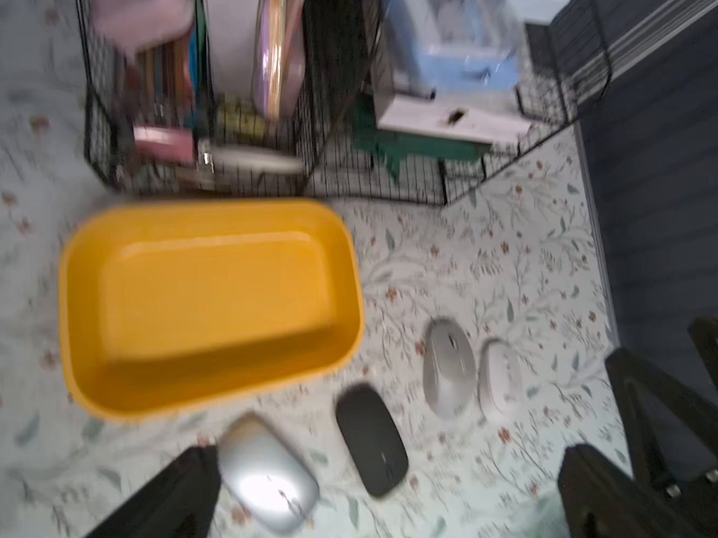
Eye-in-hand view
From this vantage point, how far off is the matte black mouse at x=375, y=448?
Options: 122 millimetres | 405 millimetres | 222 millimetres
405 millimetres
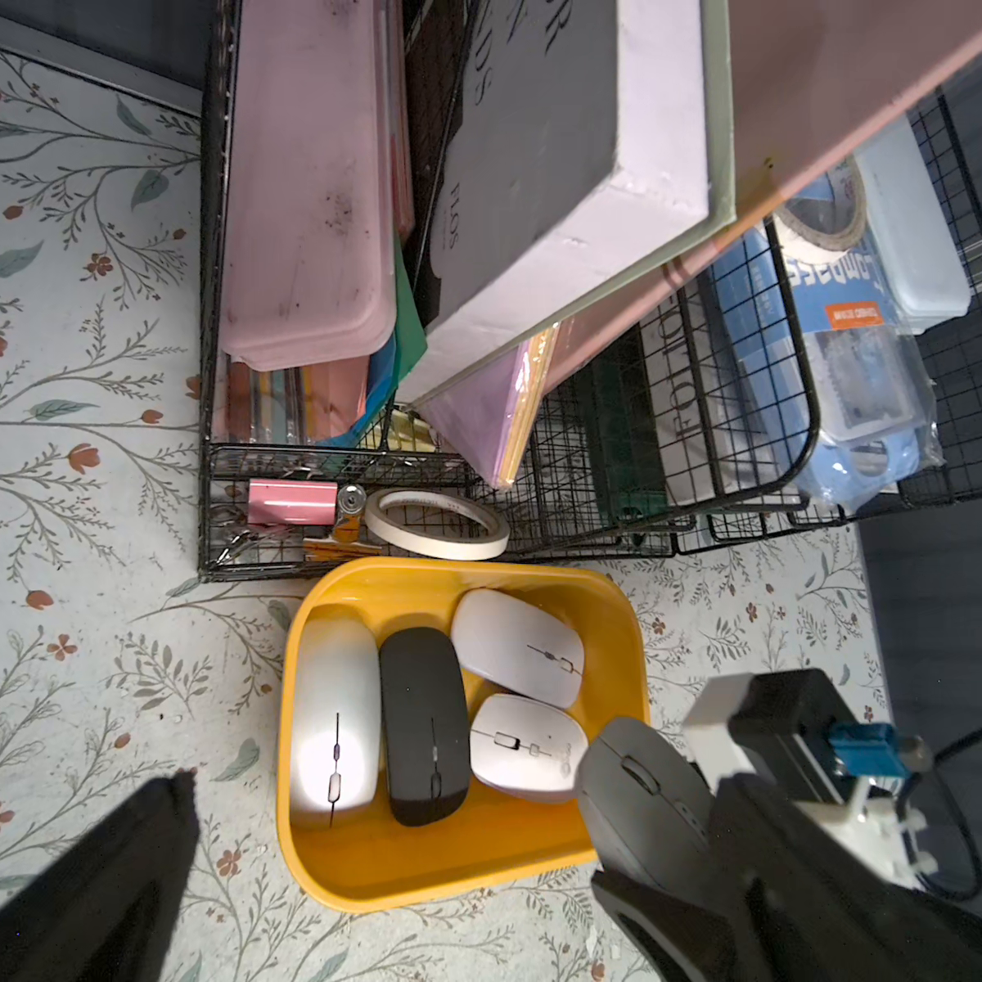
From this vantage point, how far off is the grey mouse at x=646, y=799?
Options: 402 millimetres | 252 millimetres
252 millimetres
